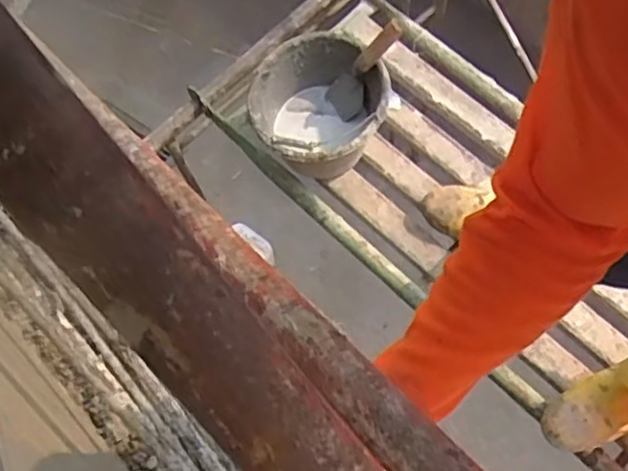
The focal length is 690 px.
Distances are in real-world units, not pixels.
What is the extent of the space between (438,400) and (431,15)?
7.193 feet

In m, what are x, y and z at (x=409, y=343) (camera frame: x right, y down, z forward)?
(0.072, 0.081, 0.517)

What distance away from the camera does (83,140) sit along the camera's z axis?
10.9 centimetres

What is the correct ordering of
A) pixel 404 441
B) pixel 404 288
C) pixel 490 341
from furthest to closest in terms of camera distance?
pixel 404 288
pixel 490 341
pixel 404 441

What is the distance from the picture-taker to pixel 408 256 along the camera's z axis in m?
1.449

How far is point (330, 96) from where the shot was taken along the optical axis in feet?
5.014

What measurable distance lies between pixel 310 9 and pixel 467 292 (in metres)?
1.428

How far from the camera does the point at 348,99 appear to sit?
152.0 cm

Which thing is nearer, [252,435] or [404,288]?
[252,435]

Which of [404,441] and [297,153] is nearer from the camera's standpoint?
[404,441]

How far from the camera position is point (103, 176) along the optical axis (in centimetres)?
11.0

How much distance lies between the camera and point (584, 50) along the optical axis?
0.968ft

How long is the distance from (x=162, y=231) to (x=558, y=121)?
1.126 feet

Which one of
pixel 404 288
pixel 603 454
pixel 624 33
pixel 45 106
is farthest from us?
pixel 404 288

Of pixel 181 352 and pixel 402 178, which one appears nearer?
pixel 181 352

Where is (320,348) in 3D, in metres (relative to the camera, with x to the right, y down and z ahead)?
(0.002, 0.039, 0.240)

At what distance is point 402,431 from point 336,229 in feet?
4.245

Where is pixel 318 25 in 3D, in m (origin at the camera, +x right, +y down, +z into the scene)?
(0.013, -0.557, 1.831)

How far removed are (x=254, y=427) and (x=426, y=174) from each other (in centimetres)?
144.9

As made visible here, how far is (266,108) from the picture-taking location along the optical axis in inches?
58.62

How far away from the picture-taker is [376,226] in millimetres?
1476

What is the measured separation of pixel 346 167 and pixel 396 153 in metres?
0.125

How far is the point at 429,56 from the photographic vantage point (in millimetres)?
1719
